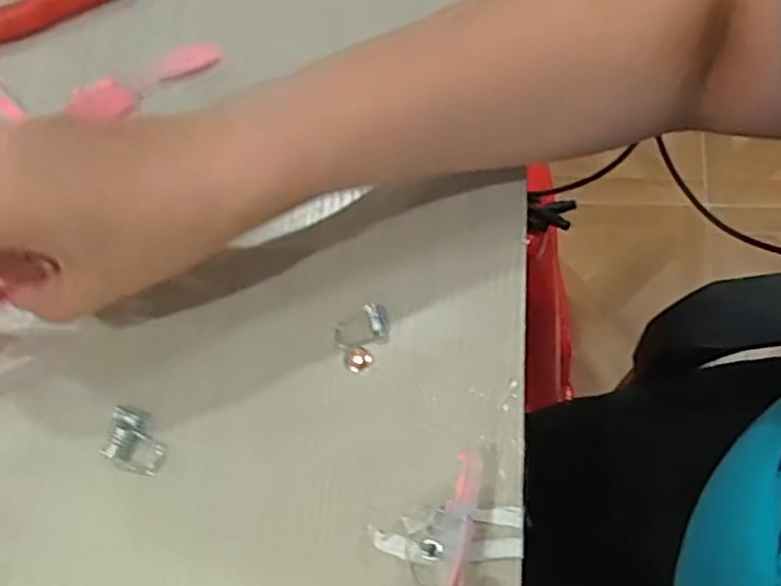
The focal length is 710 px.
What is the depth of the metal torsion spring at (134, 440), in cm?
31.0
